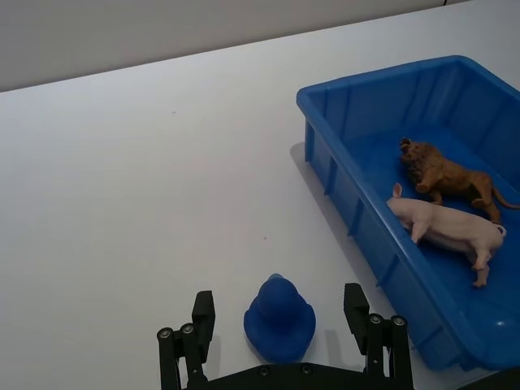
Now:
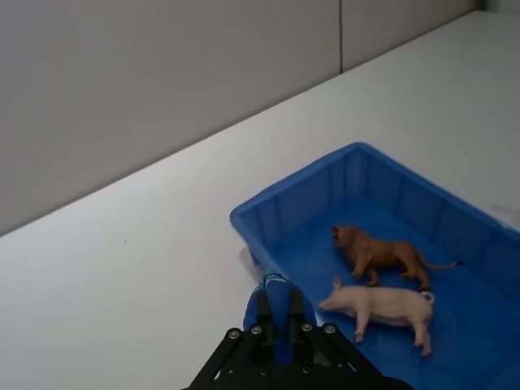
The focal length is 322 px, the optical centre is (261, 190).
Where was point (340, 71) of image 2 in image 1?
[443, 3]
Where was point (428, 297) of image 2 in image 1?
[500, 230]
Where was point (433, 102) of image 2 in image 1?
out of view
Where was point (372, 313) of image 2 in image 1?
[430, 228]
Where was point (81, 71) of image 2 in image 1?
out of view
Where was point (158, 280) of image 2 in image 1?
[200, 152]
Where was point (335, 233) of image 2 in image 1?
[406, 146]
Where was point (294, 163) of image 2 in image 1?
hidden
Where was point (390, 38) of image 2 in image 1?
out of view
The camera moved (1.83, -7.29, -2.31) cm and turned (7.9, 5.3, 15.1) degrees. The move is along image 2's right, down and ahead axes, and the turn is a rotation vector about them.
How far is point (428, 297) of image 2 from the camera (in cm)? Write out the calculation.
Match in image 1: (500, 230)
Lens distortion: small
Without the rotation = (500, 230) rotated by (-7.9, -5.3, -15.1) degrees = (467, 214)
Disparity in y = 214 - 297 = -83 px
Pixels from centre = 214 - 190 = 24 px
Depth = (focal length * move down - pixels from centre * move ahead) / disparity = (322 * (-7.29) - 24 * (-2.31)) / (-83) = (-2347.38 - (-55.44)) / (-83) = -2291.94 / (-83) = 27.6 cm
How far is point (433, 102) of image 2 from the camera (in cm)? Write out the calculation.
Match in image 1: out of view, so can't triangulate
Depth by eye: about 52.1 cm
